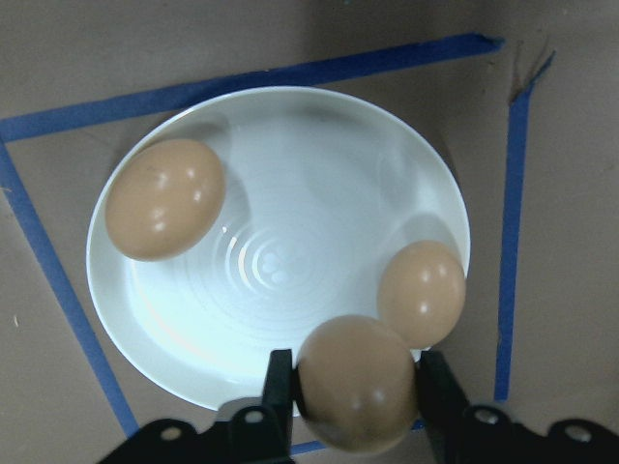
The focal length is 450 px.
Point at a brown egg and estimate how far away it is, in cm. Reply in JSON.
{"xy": [356, 381], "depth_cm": 12.6}
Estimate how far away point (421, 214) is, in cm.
22.3
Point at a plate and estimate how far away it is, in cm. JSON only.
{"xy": [291, 174], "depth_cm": 20.9}
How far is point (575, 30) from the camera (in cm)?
19.9
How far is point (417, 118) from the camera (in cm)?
20.9
